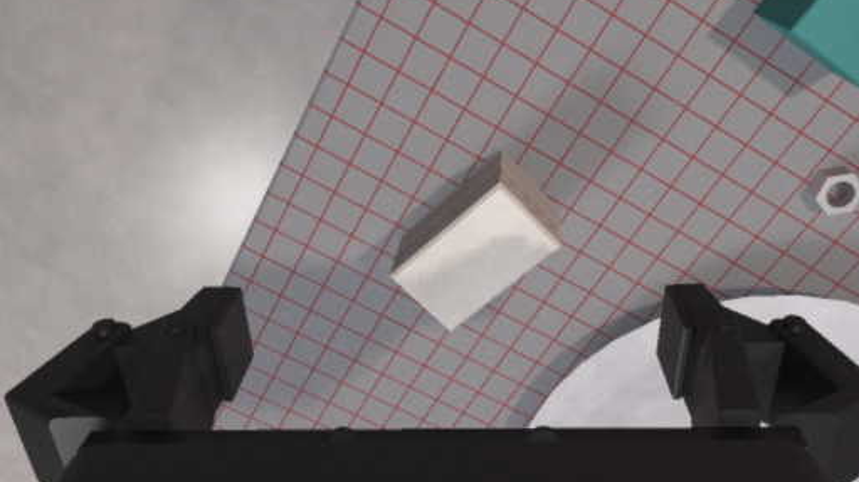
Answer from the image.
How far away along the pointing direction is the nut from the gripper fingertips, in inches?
Looking down the gripper's axis, the fingertips are behind the nut by 4.2 inches.
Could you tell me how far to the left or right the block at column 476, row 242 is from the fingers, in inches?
Compared with the fingertips, the block at column 476, row 242 sits off to the side by 0.2 inches right.
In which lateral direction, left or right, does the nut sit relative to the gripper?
In this image, the nut sits on the gripper's right.
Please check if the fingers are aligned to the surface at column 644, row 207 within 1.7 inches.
no
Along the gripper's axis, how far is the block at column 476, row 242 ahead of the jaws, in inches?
The block at column 476, row 242 lies ahead of the gripper tips, along the gripper axis, by 3.1 inches.
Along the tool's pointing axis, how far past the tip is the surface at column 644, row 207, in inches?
The approach-axis offset between the TCP and the surface at column 644, row 207 is 4.5 inches.
